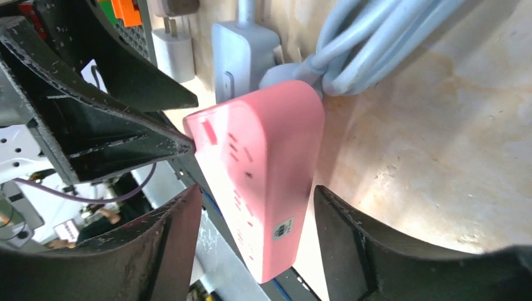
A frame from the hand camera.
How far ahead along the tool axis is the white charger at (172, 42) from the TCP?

approx. 159 mm

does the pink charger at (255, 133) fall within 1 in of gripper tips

no

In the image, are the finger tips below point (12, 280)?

no

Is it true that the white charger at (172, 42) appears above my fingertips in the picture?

yes

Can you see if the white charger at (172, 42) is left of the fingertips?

yes

